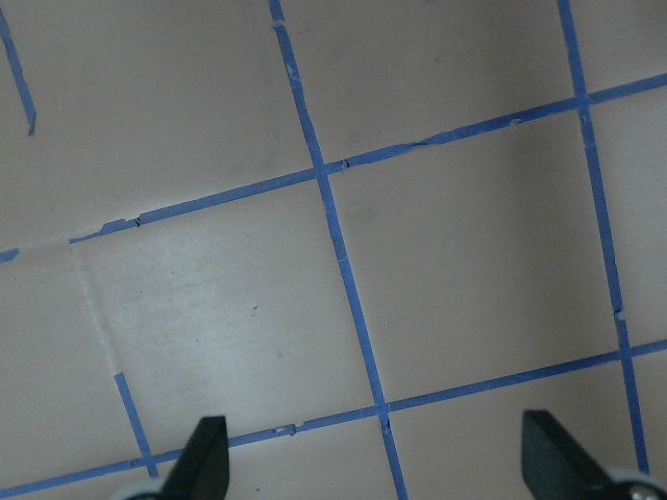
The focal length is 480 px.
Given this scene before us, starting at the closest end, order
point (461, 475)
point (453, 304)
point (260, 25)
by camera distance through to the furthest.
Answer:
point (260, 25) → point (453, 304) → point (461, 475)

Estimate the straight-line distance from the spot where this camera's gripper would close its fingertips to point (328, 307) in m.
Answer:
0.306

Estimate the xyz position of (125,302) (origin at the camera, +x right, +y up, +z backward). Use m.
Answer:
(-0.205, -0.051, -0.472)

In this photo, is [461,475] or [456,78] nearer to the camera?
[456,78]

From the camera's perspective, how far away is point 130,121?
0.442 m

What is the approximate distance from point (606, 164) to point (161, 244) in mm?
415

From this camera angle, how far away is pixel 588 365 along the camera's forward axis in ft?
1.528

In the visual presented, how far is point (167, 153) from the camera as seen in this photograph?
1.463 feet

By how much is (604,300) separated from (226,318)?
0.360 metres

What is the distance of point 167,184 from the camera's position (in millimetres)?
451

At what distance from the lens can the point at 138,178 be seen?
451 mm

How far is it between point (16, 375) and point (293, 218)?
328 millimetres

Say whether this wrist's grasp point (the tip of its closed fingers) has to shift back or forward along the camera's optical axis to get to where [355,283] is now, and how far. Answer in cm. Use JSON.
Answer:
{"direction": "forward", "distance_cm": 30.0}

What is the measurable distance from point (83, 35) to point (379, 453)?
484 millimetres

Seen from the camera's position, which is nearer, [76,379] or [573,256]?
[573,256]

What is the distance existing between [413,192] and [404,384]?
18.8cm

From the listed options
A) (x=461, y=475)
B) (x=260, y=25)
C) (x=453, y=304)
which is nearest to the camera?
(x=260, y=25)

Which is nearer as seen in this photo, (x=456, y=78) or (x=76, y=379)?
(x=456, y=78)

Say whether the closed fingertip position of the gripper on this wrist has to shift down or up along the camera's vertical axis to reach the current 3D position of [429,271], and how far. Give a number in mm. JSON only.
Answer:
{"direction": "up", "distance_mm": 38}

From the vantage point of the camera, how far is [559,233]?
445mm

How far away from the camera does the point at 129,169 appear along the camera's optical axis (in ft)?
1.476

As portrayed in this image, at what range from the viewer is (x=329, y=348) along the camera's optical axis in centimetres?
47.2

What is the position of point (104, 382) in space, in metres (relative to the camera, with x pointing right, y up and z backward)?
(-0.233, -0.134, -0.488)

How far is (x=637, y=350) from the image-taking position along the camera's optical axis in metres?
0.461

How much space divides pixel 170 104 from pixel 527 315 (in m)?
0.384

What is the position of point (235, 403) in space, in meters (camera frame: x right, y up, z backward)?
(-0.101, -0.154, -0.486)

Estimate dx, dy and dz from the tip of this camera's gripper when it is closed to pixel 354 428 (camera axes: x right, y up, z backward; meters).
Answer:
(0.007, -0.122, -0.326)
